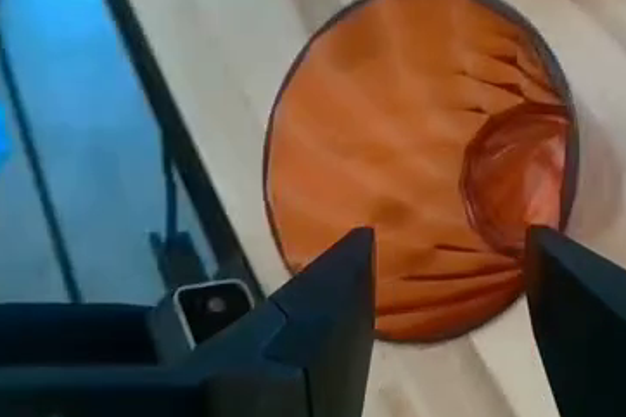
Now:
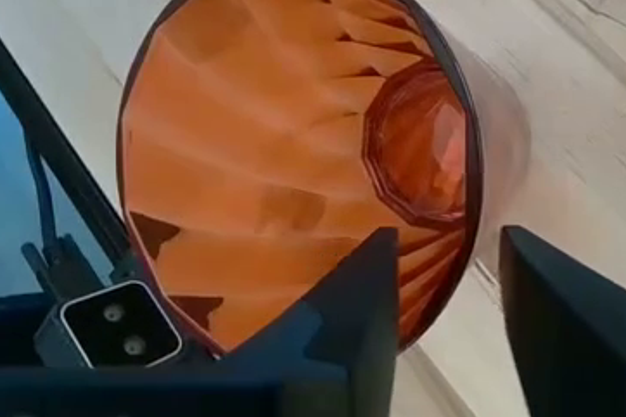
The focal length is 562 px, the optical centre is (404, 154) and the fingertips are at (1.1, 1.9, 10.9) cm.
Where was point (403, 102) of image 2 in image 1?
[501, 143]
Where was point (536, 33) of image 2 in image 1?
out of view
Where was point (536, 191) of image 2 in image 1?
[622, 234]
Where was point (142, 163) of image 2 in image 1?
[284, 152]
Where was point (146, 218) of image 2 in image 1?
[279, 198]
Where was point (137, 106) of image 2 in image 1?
[288, 102]
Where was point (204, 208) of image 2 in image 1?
[325, 198]
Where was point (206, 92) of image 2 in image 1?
[342, 100]
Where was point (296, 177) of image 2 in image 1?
[403, 192]
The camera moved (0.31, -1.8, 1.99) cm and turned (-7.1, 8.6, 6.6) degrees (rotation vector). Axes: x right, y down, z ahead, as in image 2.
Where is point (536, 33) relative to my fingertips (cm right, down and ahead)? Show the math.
In image 1: out of view, so can't triangulate
Estimated depth ≈ 20.6 cm
Right of the camera = (x - centre x) × depth / focal length = (536 - 404) × 20.6 / 562 = 4.8 cm
Down from the camera = (y - centre y) × depth / focal length = (33 - 154) × 20.6 / 562 = -4.4 cm
From the fingertips = (right, down, depth) - fingertips = (4.8, -4.4, 20.6) - (1.1, 1.9, 10.9) = (3.7, -6.3, 9.7) cm
Would the fingertips close on that exact spot? no
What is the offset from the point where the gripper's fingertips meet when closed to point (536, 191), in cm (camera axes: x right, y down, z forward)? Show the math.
In image 1: (622, 234)
Lens distortion: small
Corrected for the turn = (622, 234) rotated by (7.1, -8.6, -6.6) degrees = (532, 142)
Parallax in y = 142 - 191 = -49 px
Pixels from centre = 142 - 154 = -12 px
Depth = (focal length × move down - pixels from centre × move ahead) / parallax = (562 × (-1.8) - (-12) × 1.99) / (-49) = (-1011.6 - (-23.88)) / (-49) = -987.72 / (-49) = 20.2 cm
Right of the camera = (x - centre x) × depth / focal length = (536 - 404) × 20.2 / 562 = 4.7 cm
Down from the camera = (y - centre y) × depth / focal length = (191 - 154) × 20.2 / 562 = 1.3 cm
From the fingertips = (right, down, depth) - fingertips = (4.7, 1.3, 20.2) - (1.1, 1.9, 10.9) = (3.6, -0.6, 9.3) cm
Would the fingertips close on that exact spot? no
